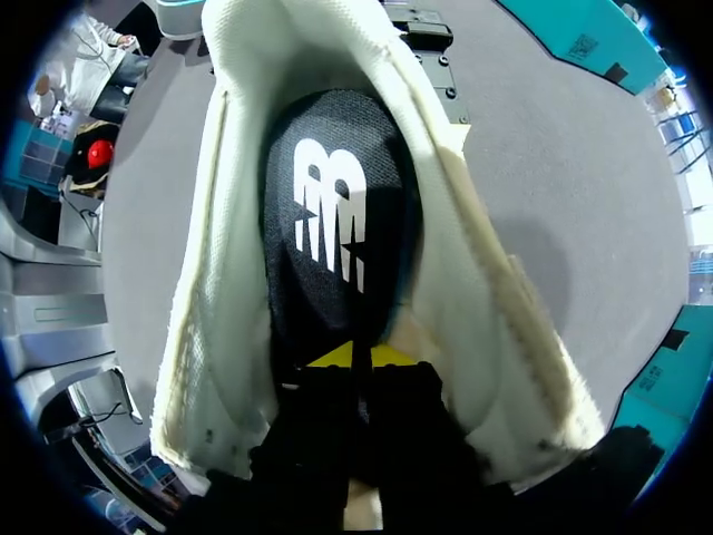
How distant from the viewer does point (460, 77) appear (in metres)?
0.135

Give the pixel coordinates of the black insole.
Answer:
[335,212]

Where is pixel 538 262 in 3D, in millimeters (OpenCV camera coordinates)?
(117, 4, 124)

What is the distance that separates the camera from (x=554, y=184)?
0.409 feet

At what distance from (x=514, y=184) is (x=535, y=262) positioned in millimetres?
53

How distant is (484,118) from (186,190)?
0.239m

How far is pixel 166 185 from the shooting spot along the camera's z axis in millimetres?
156

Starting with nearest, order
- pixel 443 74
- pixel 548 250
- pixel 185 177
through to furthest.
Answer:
pixel 443 74 < pixel 548 250 < pixel 185 177

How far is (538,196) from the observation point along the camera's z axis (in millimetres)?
126

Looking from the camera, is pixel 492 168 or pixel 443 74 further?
pixel 492 168

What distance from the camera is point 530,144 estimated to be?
0.128 meters

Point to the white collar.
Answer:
(212, 279)

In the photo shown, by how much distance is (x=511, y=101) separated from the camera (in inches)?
5.12

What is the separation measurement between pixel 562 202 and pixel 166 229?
31.8 cm

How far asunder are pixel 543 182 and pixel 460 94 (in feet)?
0.290

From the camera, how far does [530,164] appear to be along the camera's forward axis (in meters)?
0.127

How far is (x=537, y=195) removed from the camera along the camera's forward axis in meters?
0.126

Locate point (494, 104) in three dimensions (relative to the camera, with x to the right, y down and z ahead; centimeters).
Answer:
(10.1, -11.6, 13.2)

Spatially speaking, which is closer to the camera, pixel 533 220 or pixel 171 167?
pixel 533 220
